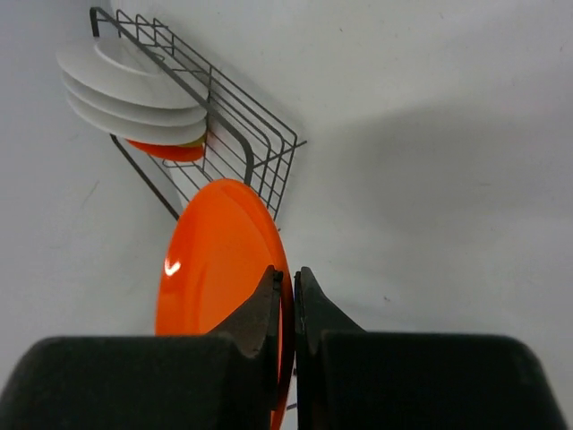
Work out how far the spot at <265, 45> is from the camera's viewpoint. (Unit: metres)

roughly 0.443 metres

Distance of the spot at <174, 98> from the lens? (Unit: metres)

roughly 0.470 metres

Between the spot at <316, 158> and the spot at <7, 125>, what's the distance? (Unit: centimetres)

roughly 67.6 centimetres

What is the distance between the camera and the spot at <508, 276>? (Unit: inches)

roughly 12.8 inches

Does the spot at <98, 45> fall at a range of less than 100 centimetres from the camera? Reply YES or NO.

YES

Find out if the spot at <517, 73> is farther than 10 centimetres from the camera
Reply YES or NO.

YES

